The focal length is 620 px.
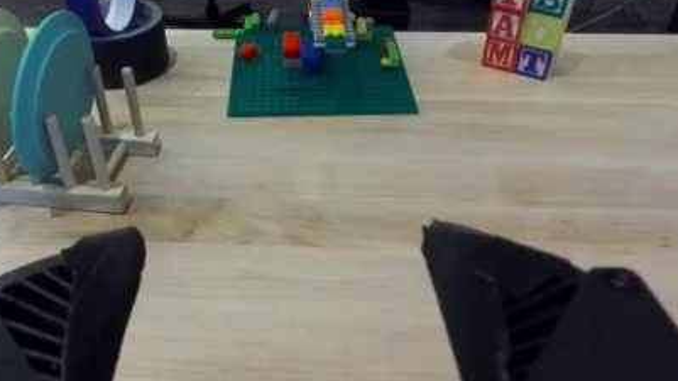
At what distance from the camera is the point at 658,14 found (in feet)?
8.81

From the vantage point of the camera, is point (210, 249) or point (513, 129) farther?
point (513, 129)

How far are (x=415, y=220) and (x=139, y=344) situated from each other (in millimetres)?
195

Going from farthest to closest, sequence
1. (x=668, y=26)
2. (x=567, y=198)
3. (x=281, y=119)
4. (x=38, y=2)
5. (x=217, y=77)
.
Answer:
(x=38, y=2), (x=668, y=26), (x=217, y=77), (x=281, y=119), (x=567, y=198)

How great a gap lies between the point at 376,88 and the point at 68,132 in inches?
10.49

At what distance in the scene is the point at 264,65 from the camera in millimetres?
576

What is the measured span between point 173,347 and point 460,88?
0.35m

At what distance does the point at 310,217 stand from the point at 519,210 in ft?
0.47

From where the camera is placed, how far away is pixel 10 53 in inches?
15.65

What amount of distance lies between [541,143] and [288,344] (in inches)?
10.74

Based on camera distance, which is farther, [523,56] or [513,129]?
[523,56]

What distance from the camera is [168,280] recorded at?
14.65 inches

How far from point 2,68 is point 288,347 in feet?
0.86

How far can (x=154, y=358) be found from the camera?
33.0 cm

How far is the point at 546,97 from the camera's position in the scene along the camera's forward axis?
552mm

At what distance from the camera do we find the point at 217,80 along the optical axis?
55.8 centimetres

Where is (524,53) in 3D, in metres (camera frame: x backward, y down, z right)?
(-0.569, -0.122, 0.164)

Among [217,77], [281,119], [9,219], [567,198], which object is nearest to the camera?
[9,219]

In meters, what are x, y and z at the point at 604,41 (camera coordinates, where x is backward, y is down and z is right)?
(-0.638, -0.147, 0.260)

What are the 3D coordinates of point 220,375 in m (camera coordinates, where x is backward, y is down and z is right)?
(-0.325, 0.098, -0.063)

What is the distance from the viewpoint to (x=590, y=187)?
46.1 centimetres

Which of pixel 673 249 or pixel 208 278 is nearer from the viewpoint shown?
pixel 208 278

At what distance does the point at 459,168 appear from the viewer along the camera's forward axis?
1.544ft
